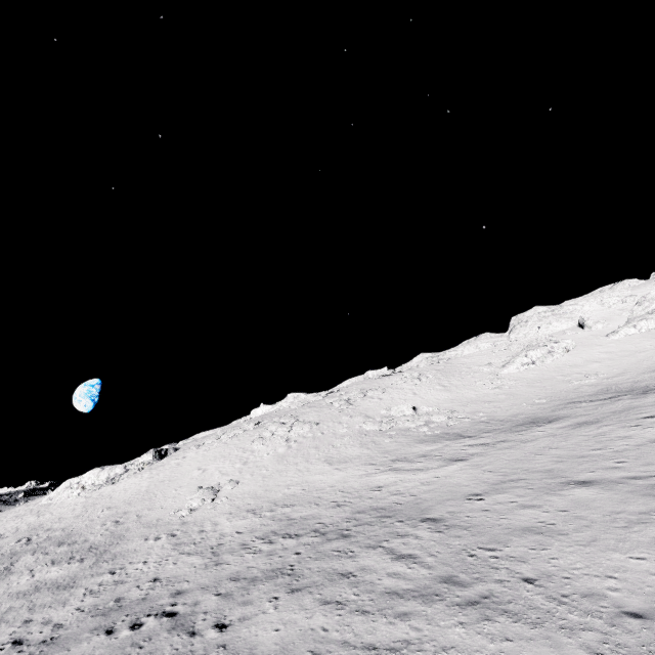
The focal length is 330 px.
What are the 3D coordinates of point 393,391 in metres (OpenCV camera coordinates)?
(9.25, 8.97, 45.91)

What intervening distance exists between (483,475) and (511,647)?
37.0 ft

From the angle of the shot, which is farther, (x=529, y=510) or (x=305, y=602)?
(x=529, y=510)

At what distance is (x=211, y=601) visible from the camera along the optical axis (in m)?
12.2

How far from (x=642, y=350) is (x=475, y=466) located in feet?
117

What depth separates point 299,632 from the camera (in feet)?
30.1

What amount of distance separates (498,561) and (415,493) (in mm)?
7641

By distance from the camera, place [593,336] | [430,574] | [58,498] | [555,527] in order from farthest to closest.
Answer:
[593,336] > [58,498] > [555,527] > [430,574]

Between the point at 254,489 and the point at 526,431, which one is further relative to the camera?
the point at 254,489

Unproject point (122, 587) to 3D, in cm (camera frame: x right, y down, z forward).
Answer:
(-992, 1259, 1583)

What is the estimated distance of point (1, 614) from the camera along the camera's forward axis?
637 inches

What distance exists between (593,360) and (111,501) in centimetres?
5706

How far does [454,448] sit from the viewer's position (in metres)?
24.4

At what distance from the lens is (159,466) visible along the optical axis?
4106 cm

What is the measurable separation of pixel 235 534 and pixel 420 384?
33.9 meters

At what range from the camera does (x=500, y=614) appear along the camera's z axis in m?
8.12

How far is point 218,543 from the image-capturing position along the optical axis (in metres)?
18.3

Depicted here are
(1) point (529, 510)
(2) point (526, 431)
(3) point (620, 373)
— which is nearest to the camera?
(1) point (529, 510)

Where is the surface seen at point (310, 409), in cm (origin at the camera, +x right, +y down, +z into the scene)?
(-232, 1131, 4497)

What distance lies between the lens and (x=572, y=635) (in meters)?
7.17

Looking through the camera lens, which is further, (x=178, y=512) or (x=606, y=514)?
(x=178, y=512)

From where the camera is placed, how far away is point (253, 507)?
23422mm

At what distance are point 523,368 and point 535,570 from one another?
134ft
